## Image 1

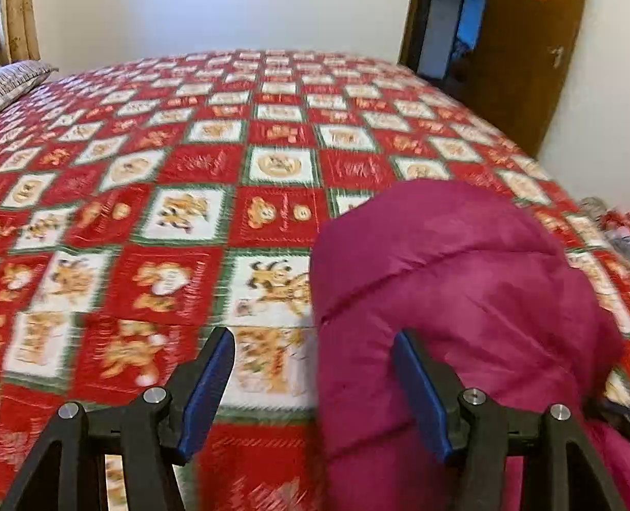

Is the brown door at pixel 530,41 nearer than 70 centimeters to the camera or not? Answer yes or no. No.
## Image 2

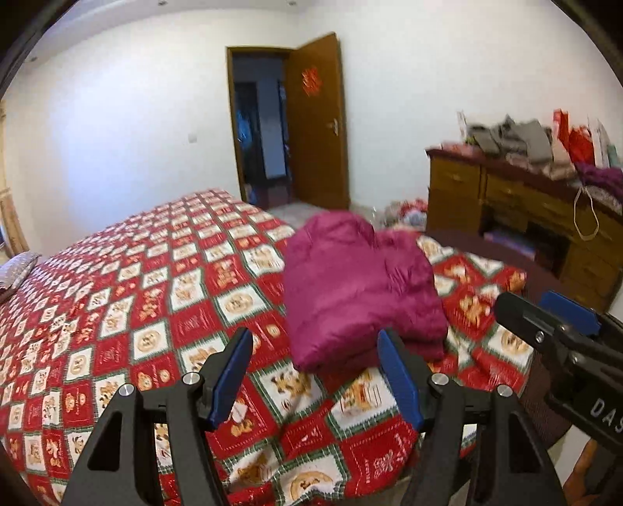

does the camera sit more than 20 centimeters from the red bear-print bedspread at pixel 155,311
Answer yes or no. Yes.
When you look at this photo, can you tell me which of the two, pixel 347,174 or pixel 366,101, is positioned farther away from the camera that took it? Pixel 347,174.
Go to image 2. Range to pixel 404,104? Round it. 129 centimeters.
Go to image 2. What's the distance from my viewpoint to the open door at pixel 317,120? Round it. 202 centimeters.
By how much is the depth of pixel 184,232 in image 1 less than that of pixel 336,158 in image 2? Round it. 179 centimeters.
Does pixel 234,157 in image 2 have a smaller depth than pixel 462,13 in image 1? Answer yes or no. Yes.
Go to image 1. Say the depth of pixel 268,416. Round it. 17 centimeters.
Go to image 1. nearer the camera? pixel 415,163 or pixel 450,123 Pixel 415,163.
